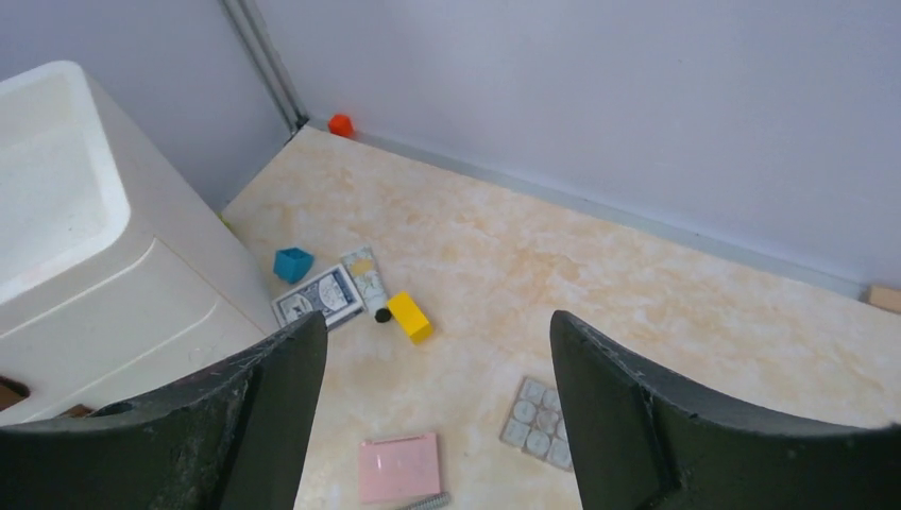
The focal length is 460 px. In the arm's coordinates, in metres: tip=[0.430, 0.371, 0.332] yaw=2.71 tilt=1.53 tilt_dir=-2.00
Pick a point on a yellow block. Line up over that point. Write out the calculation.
Yellow block: pixel (409, 317)
Where the gripper would land: (494, 500)
Offset right in the image ~ -0.076 m
Offset up in the image ~ 0.168 m
Image right, in the arm's axes = (cos(yaw), sin(yaw)) = (cos(2.71), sin(2.71)) = (-0.908, 0.418)
Image up, in the arm's axes = (-sin(yaw), cos(yaw)) = (-0.418, -0.908)
Move = offset right * image right + offset up * image up = -0.076 * (-0.908, 0.418) + 0.168 * (-0.418, -0.908) = (-0.001, -0.184) m
New position = tip + move = (0.430, 0.371) + (-0.001, -0.184) = (0.429, 0.187) m
Distance to move = sqrt((-0.001)**2 + (-0.184)**2) = 0.184 m
Lined up to begin with (within 0.02 m)? 0.184 >= 0.02, so no
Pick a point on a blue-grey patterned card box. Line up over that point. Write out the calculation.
Blue-grey patterned card box: pixel (319, 295)
Where the gripper would land: (494, 500)
Offset right in the image ~ -0.182 m
Offset up in the image ~ 0.206 m
Image right, in the arm's axes = (cos(yaw), sin(yaw)) = (cos(2.71), sin(2.71)) = (-0.908, 0.418)
Image up, in the arm's axes = (-sin(yaw), cos(yaw)) = (-0.418, -0.908)
Move = offset right * image right + offset up * image up = -0.182 * (-0.908, 0.418) + 0.206 * (-0.418, -0.908) = (0.079, -0.263) m
New position = tip + move = (0.430, 0.371) + (0.079, -0.263) = (0.509, 0.108) m
Distance to move = sqrt(0.079**2 + (-0.263)**2) = 0.275 m
Lined up to begin with (within 0.02 m)? 0.275 >= 0.02, so no
